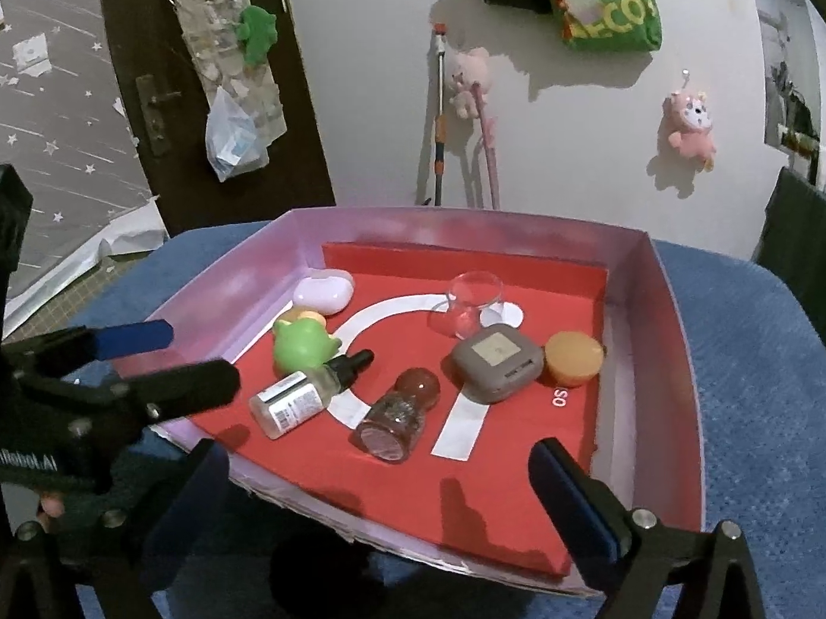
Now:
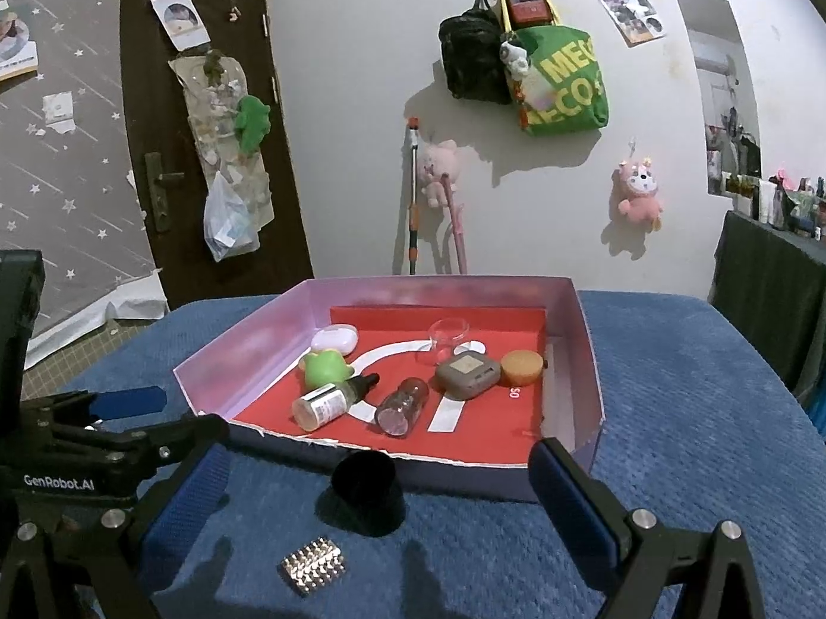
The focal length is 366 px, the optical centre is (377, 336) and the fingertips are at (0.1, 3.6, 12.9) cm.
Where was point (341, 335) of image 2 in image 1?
[331, 287]
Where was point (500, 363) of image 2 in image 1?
[543, 351]
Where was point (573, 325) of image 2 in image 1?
[646, 297]
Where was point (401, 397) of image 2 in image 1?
[396, 408]
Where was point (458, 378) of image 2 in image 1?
[482, 372]
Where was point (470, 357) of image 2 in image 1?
[502, 336]
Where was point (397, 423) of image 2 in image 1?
[388, 447]
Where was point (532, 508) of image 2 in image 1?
[558, 604]
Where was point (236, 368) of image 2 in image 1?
[209, 322]
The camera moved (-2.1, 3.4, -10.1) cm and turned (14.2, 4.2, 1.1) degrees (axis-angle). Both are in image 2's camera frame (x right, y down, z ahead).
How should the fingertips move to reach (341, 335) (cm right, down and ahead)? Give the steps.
Same point in image 1: (331, 287)
Lens distortion: small
Corrected for the turn = (331, 287) rotated by (-14.2, -4.2, -1.1) degrees = (303, 379)
Disparity in y = 379 - 335 = 44 px
Pixels from centre = 379 - 336 = 43 px
Depth = (focal length * move down - pixels from centre * move ahead) / disparity = (366 * 3.4 - 43 * (-10.1)) / 44 = (1244.4 - (-434.3)) / 44 = 1678.7 / 44 = 38.2 cm
Right of the camera = (x - centre x) * depth / focal length = (341 - 377) * 38.2 / 366 = -3.8 cm
Down from the camera = (y - centre y) * depth / focal length = (335 - 336) * 38.2 / 366 = -0.1 cm
From the fingertips = (right, down, depth) - fingertips = (-3.8, -0.1, 38.2) - (0.1, 3.6, 12.9) = (-3.9, -3.7, 25.3) cm
Between the fingers? no
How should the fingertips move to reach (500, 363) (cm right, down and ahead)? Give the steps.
Same point in image 1: (543, 351)
Lens distortion: small
Corrected for the turn = (543, 351) rotated by (-14.2, -4.2, -1.1) degrees = (519, 440)
Disparity in y = 440 - 363 = 77 px
Pixels from centre = 440 - 336 = 104 px
Depth = (focal length * move down - pixels from centre * move ahead) / disparity = (366 * 3.4 - 104 * (-10.1)) / 77 = (1244.4 - (-1050.4)) / 77 = 2294.8 / 77 = 29.8 cm
Right of the camera: about 10.4 cm
Down from the camera: about 2.3 cm
From the fingertips = (right, down, depth) - fingertips = (10.4, 2.3, 29.8) - (0.1, 3.6, 12.9) = (10.3, -1.3, 16.9) cm
Between the fingers? no
